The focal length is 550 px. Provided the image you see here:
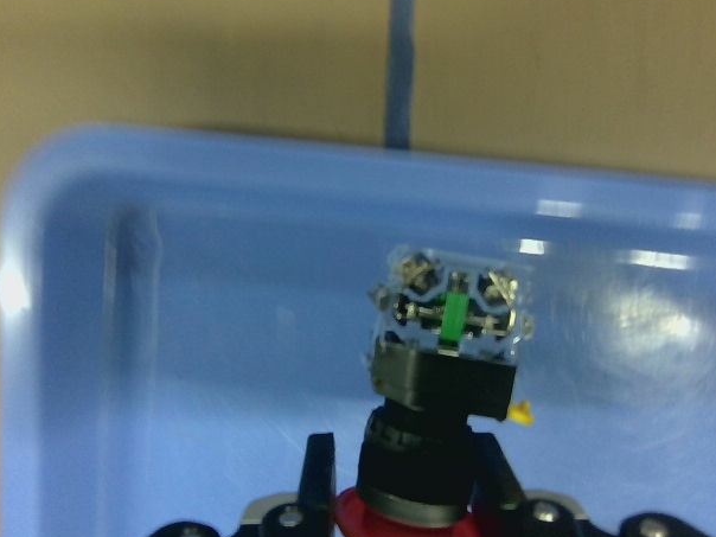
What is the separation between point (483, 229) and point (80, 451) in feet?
0.56

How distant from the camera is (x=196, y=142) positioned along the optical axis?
17.0 centimetres

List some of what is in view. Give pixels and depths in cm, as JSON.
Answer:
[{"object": "button", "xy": [446, 359], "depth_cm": 12.7}]

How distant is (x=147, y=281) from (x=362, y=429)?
106mm

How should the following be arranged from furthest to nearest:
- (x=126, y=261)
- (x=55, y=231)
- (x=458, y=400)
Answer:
(x=126, y=261) > (x=55, y=231) > (x=458, y=400)

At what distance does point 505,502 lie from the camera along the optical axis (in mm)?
115

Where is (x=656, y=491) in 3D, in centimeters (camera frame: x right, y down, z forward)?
(12.7, 9.5, 23.3)

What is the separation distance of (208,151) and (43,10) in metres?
0.11

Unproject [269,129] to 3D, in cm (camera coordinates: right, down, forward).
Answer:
(-3.6, -5.6, 22.2)

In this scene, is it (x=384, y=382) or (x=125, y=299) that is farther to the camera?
(x=125, y=299)

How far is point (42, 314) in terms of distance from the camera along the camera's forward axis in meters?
0.17

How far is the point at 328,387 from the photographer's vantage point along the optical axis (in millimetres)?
224

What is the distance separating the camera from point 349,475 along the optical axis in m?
0.23

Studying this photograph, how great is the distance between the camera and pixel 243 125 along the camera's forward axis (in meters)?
0.22

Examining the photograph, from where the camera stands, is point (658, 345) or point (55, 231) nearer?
point (55, 231)

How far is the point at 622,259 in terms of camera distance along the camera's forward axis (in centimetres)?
22.0

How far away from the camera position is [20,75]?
220 mm

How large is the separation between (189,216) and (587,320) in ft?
0.54
